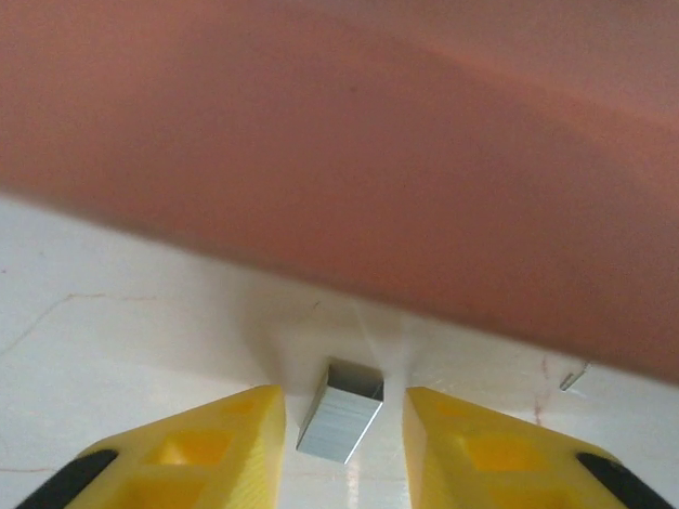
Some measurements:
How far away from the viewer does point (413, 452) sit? 8.3 centimeters.
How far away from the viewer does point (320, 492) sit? 12.2 centimeters.
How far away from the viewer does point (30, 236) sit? 8.0 centimeters.
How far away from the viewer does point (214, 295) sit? 8.3 centimeters.
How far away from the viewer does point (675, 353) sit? 8.0 centimeters.
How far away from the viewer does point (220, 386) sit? 9.9 centimeters.
